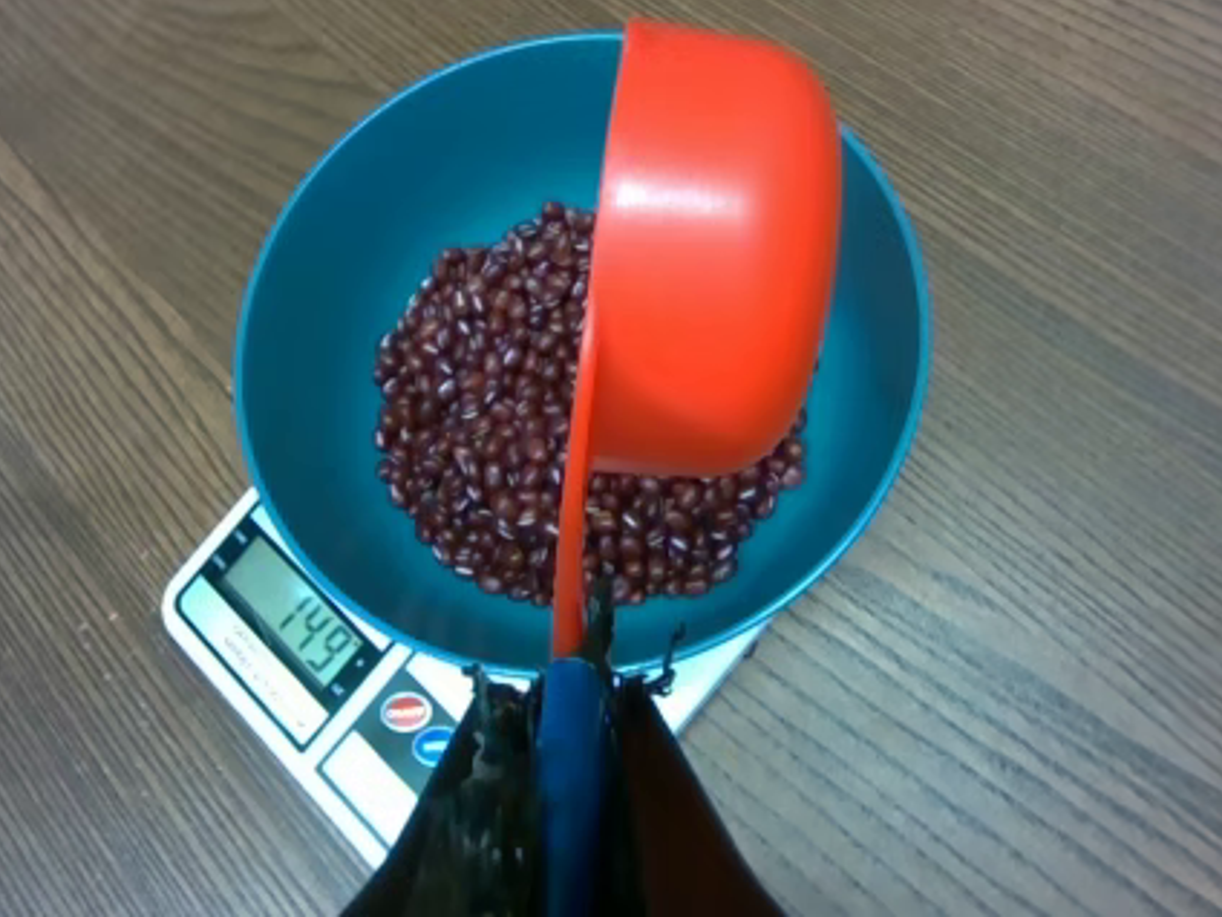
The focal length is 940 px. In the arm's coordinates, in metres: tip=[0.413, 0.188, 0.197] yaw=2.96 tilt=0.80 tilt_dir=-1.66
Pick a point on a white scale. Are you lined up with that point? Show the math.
White scale: at (269, 635)
Going straight down, the gripper lands at: (656, 745)
Error right in the image ~ -0.122 m
Error up in the image ~ 0.032 m
Image right, in the arm's axes = (cos(yaw), sin(yaw)) = (cos(2.96), sin(2.96)) = (-0.984, 0.181)
Image up, in the arm's axes = (-sin(yaw), cos(yaw)) = (-0.181, -0.984)
Move = error right * image right + error up * image up = -0.122 * (-0.984, 0.181) + 0.032 * (-0.181, -0.984) = (0.114, -0.054) m
Target = tip + move = (0.413, 0.188) + (0.114, -0.054) = (0.527, 0.134) m
Distance to move = sqrt(0.114**2 + (-0.054)**2) = 0.126 m
Lined up (within 0.02 m)? 0.126 >= 0.02, so no
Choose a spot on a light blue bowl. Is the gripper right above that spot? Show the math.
Light blue bowl: at (318, 312)
Going straight down, the gripper lands at: (656, 745)
Error right in the image ~ -0.090 m
Error up in the image ~ 0.112 m
Image right, in the arm's axes = (cos(yaw), sin(yaw)) = (cos(2.96), sin(2.96)) = (-0.984, 0.181)
Image up, in the arm's axes = (-sin(yaw), cos(yaw)) = (-0.181, -0.984)
Move = error right * image right + error up * image up = -0.090 * (-0.984, 0.181) + 0.112 * (-0.181, -0.984) = (0.068, -0.126) m
Target = tip + move = (0.413, 0.188) + (0.068, -0.126) = (0.481, 0.062) m
Distance to move = sqrt(0.068**2 + (-0.126)**2) = 0.143 m
Lined up (within 0.02 m)? 0.143 >= 0.02, so no
